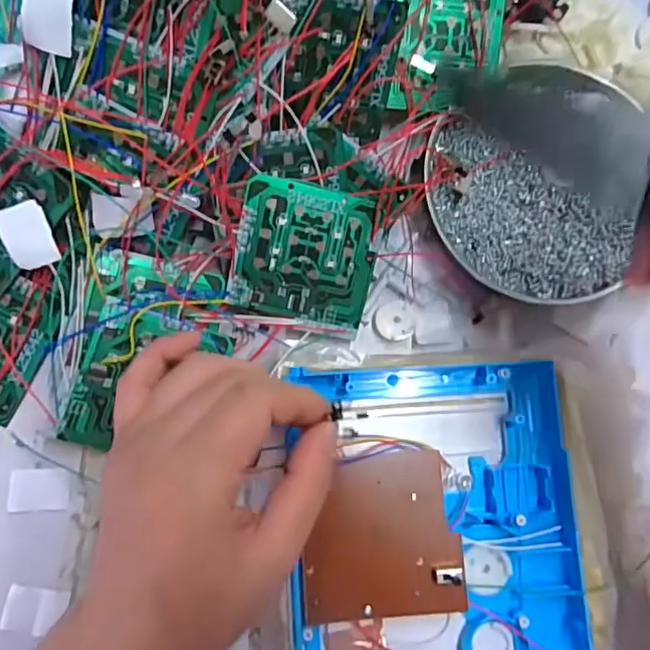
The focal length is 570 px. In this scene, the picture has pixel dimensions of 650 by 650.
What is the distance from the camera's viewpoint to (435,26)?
0.297 m

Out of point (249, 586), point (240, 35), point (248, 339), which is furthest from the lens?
point (248, 339)

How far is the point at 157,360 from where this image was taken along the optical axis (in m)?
0.250

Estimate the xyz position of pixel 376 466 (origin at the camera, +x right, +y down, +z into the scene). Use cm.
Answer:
(2.5, 6.8, 27.1)

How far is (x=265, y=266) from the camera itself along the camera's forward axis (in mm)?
290

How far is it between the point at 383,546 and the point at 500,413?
86mm

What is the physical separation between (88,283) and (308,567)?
169 millimetres

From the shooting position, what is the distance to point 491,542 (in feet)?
0.892

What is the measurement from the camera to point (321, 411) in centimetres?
23.1

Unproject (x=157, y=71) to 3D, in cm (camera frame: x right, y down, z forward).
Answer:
(-7.5, -11.3, 25.4)

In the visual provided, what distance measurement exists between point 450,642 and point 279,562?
0.115 meters

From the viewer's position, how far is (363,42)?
27.9cm

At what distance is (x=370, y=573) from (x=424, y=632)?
0.042 m

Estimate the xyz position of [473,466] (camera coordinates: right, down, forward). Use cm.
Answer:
(7.3, 7.0, 27.9)

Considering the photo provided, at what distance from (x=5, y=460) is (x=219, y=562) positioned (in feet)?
0.509

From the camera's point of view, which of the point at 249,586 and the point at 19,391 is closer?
the point at 249,586

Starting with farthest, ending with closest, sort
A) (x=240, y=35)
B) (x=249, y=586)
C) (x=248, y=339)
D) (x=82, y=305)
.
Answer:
(x=248, y=339), (x=82, y=305), (x=240, y=35), (x=249, y=586)

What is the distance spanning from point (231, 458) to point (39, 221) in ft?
0.503

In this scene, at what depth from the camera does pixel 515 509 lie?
27.5cm

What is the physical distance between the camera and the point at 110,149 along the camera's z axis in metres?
0.263

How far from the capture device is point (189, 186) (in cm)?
27.3

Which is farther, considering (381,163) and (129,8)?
(381,163)

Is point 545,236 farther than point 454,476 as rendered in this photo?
Yes
